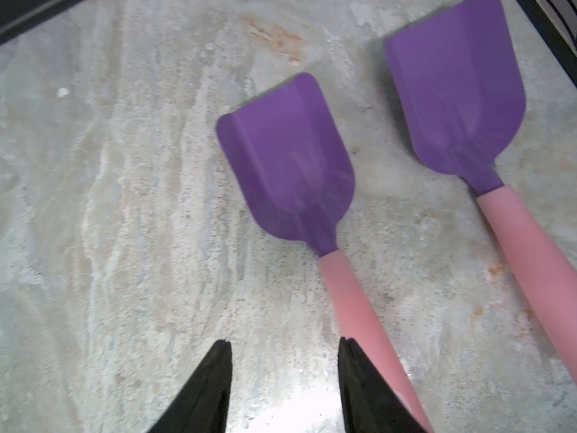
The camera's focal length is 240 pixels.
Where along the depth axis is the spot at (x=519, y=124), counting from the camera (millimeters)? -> I'd estimate 150 millimeters.
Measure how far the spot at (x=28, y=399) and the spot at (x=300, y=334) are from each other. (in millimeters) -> That's roughly 195 millimeters.
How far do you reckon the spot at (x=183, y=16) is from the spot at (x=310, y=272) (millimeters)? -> I get 204 millimeters.
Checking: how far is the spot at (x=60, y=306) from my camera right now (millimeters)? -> It's about 166 millimeters away.
